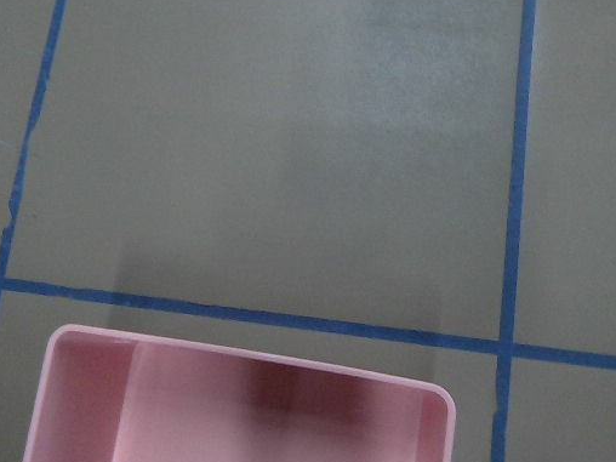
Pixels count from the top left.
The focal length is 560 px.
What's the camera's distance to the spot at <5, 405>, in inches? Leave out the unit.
17.8
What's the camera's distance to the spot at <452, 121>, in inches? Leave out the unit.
17.4
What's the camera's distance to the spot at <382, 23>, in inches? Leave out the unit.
18.2
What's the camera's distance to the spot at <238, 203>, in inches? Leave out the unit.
17.9
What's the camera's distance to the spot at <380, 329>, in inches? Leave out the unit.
16.7
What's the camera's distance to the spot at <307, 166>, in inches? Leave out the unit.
17.8
